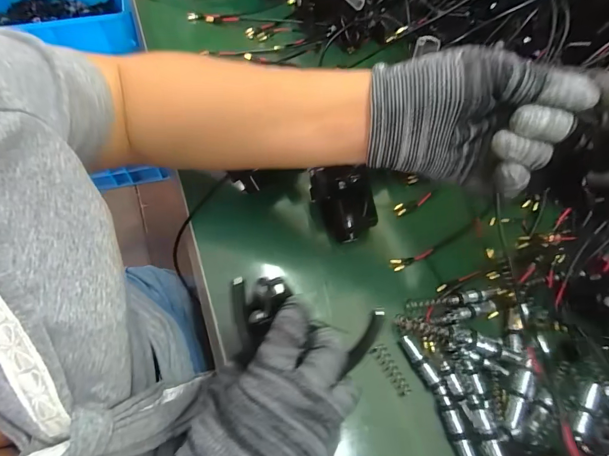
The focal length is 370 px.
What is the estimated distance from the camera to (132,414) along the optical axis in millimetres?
204

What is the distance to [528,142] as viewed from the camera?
225 mm

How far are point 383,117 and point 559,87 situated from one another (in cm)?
9.6

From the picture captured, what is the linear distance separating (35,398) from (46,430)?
18 millimetres

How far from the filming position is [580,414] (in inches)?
11.45

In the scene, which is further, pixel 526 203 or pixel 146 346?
pixel 526 203

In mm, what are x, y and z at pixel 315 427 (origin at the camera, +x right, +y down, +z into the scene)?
(6, 119, 218)

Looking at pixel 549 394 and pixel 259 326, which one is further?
pixel 549 394

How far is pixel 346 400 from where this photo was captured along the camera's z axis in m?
0.23

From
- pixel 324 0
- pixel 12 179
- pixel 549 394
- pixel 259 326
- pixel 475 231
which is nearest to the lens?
pixel 12 179

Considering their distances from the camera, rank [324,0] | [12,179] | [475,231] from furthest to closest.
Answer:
1. [324,0]
2. [475,231]
3. [12,179]

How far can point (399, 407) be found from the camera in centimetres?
29.6

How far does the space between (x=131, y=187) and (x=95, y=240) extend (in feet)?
3.50

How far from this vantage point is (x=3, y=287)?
0.504 ft

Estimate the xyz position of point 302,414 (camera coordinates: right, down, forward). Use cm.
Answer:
(-0.2, 10.9, 21.5)

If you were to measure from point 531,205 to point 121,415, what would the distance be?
1.337 ft

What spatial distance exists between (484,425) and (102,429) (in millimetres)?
255

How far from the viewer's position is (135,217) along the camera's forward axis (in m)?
1.15

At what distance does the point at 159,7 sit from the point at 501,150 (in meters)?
0.53

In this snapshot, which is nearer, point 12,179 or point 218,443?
point 12,179

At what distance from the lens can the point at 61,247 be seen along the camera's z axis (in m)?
0.18

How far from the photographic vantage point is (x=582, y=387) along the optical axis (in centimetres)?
30.3

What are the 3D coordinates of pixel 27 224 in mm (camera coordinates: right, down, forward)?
(-141, -2, 176)
